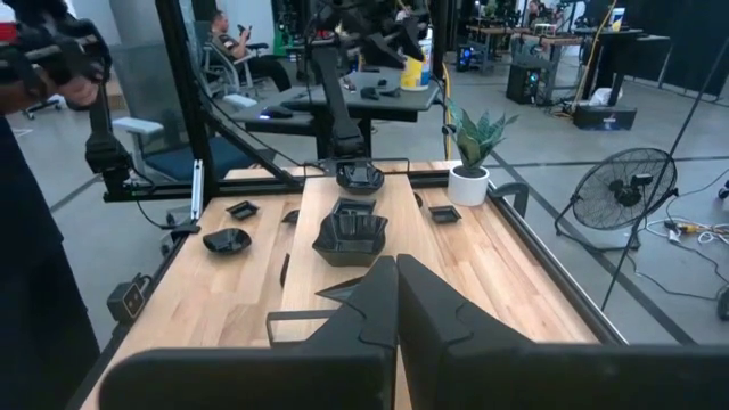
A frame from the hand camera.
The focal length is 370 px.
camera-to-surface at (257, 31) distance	16.0 ft
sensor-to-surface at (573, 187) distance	9.3 ft
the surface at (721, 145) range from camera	11.7 ft
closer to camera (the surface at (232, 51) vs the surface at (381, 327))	the surface at (381, 327)
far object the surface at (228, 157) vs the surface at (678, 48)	the surface at (678, 48)
